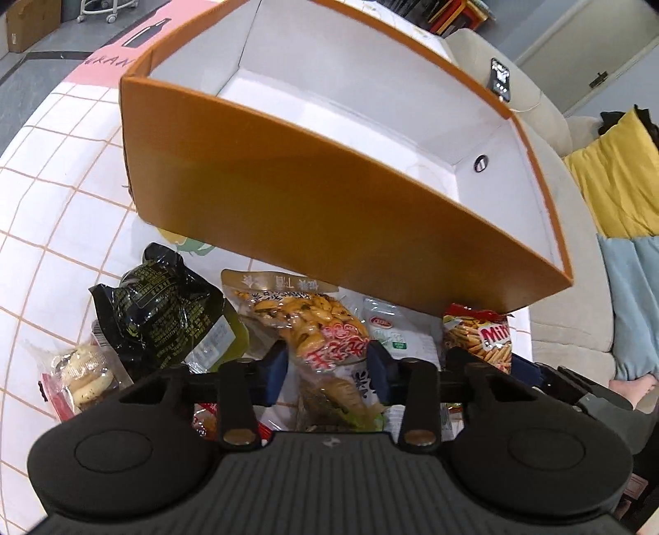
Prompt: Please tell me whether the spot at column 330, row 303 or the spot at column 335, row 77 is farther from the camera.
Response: the spot at column 335, row 77

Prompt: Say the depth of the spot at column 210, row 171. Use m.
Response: 0.130m

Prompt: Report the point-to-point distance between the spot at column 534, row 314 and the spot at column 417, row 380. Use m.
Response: 0.377m

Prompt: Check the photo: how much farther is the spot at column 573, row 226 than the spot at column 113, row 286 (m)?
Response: 0.388m

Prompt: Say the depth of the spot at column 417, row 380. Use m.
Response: 0.088m

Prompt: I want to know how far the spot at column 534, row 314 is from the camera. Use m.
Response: 0.360m

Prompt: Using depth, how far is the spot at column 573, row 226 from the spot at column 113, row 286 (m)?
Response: 0.809m

